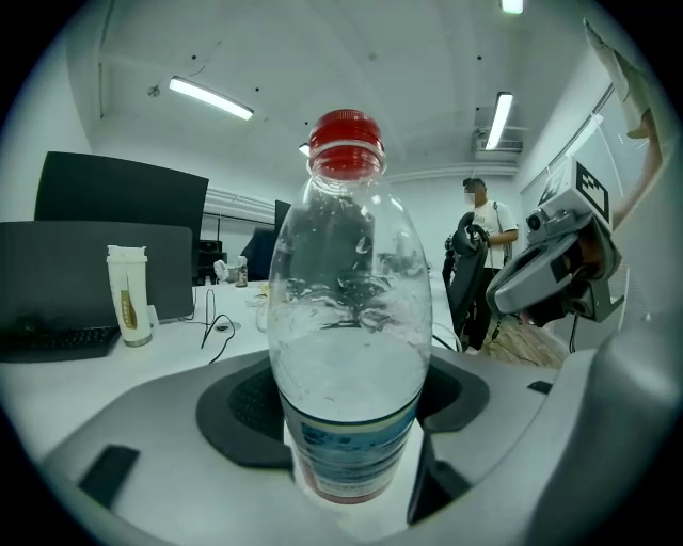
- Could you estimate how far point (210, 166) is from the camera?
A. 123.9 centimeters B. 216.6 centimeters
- B
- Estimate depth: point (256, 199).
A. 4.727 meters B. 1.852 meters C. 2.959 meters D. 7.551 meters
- C
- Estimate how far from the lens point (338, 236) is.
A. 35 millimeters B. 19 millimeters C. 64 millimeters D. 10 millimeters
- C
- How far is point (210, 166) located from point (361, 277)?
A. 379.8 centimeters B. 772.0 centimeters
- A
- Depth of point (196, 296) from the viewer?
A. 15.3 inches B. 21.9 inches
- B
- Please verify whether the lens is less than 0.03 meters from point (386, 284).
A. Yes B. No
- B
